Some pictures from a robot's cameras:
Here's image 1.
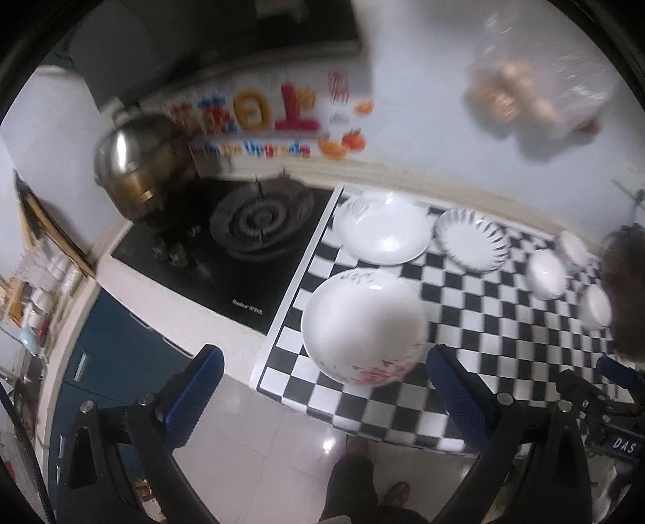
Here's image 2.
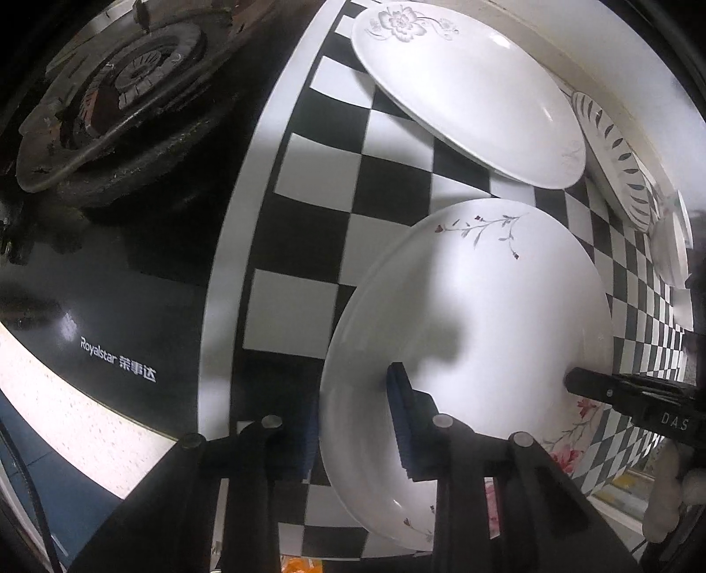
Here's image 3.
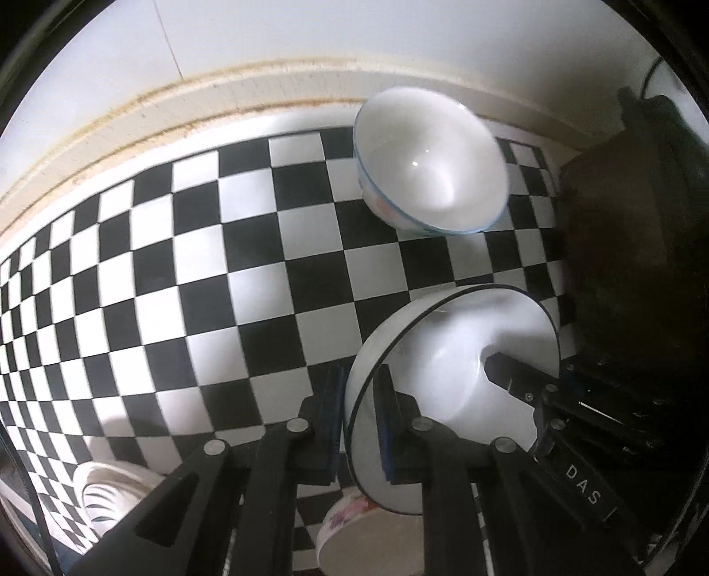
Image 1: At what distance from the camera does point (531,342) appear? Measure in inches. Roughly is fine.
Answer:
15
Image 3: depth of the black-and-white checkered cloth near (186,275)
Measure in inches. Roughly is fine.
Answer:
7
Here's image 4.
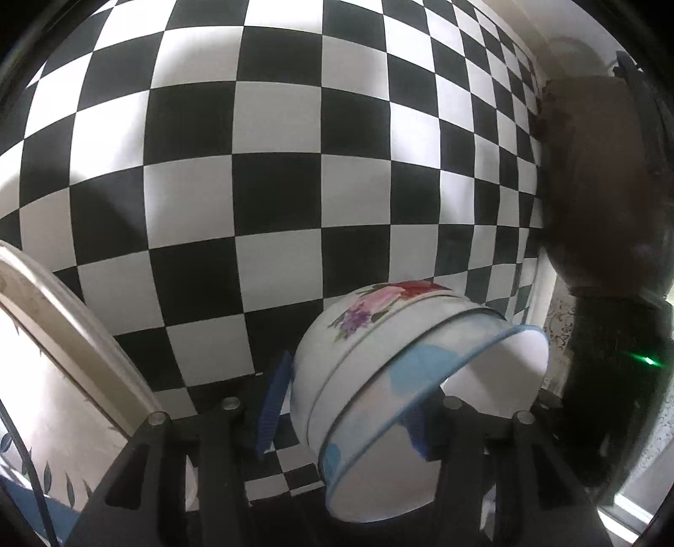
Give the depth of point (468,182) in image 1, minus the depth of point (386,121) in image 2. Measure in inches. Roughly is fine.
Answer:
17
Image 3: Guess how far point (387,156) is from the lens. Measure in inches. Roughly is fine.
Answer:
9
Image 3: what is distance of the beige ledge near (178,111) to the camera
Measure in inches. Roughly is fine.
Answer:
7
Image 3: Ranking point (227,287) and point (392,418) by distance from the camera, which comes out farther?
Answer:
point (227,287)
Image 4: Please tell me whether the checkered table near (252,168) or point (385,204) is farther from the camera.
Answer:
point (385,204)
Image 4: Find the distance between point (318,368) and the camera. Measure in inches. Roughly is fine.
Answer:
4
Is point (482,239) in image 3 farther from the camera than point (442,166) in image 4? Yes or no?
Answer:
yes
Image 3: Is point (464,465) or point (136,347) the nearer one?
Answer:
point (464,465)
